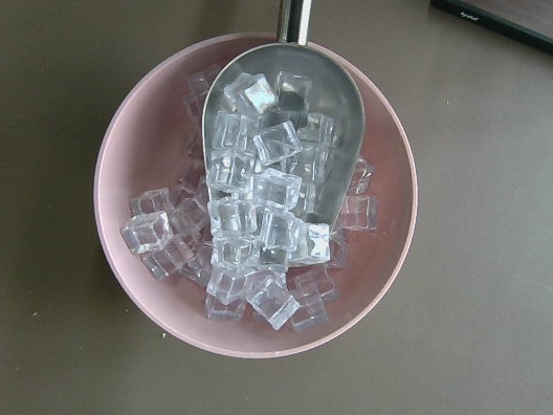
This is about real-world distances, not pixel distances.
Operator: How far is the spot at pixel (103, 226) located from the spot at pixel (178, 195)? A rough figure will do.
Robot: Somewhere around 7 cm.
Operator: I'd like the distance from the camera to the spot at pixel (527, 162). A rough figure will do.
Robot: Its depth is about 43 cm.
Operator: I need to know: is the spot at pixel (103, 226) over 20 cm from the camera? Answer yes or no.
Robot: yes
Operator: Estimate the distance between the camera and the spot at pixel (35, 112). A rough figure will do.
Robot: That's 37 cm.
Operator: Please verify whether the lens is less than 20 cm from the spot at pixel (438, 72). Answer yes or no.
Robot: no
